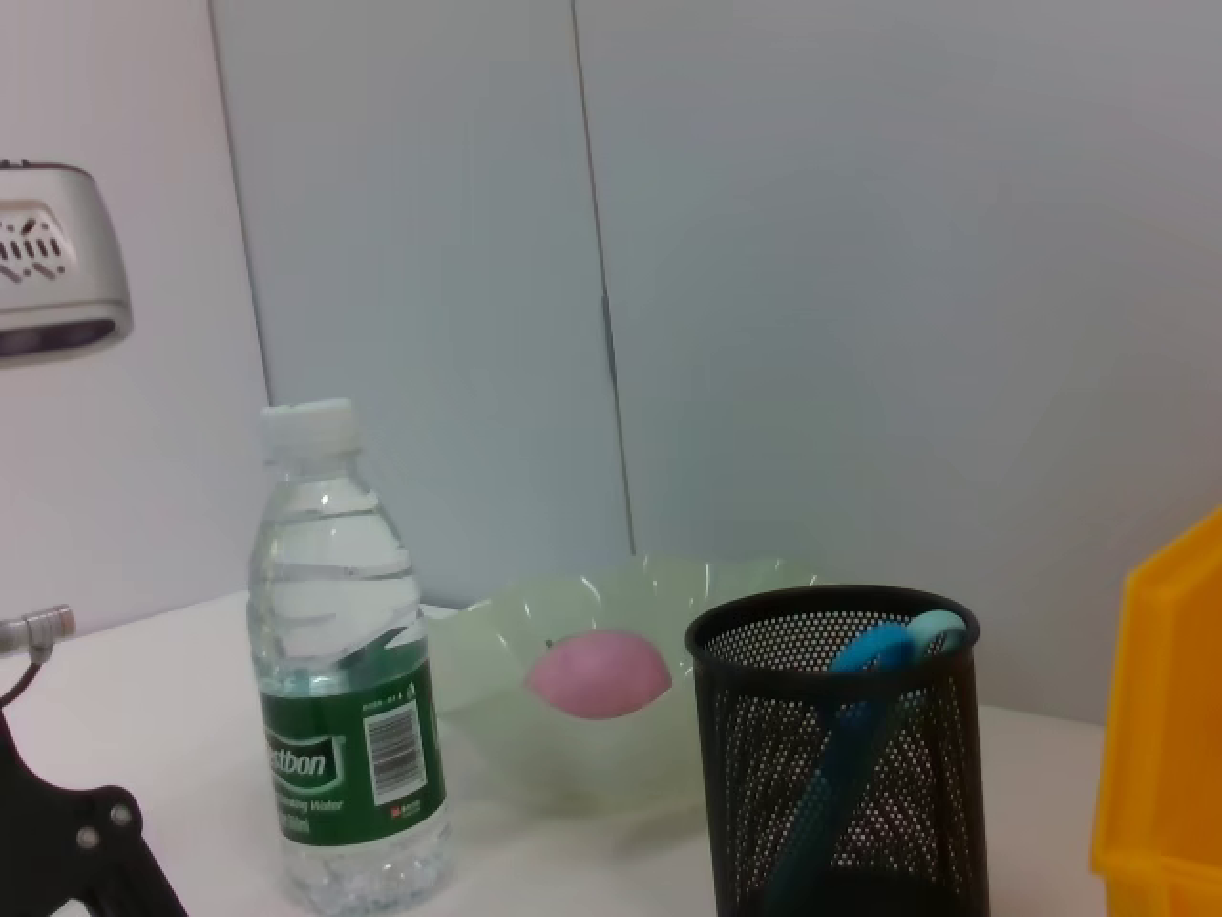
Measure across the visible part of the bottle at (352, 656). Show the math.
Real size ≈ 5.8 cm
Edges: (256, 668), (426, 647)
Size in the image = √((426 - 256)² + (668 - 647)²) = 171 px
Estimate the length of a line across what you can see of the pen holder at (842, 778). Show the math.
Real size ≈ 7.5 cm
Edges: (703, 758), (978, 748)
Size in the image = √((978 - 703)² + (758 - 748)²) = 275 px
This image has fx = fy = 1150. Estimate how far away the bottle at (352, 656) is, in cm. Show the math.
Depth = focal length · real size / size in the image = 1150 · 5.8 / 171 = 39.0 cm
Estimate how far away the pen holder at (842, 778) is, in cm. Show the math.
Depth = focal length · real size / size in the image = 1150 · 7.5 / 275 = 31.4 cm
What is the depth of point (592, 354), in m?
0.660
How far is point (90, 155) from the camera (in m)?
0.808
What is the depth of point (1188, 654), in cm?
29.6
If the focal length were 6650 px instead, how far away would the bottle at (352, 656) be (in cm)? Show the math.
Depth = focal length · real size / size in the image = 6650 · 5.8 / 171 = 225.6 cm
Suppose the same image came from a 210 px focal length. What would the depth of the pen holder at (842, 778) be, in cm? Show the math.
Depth = focal length · real size / size in the image = 210 · 7.5 / 275 = 5.7 cm
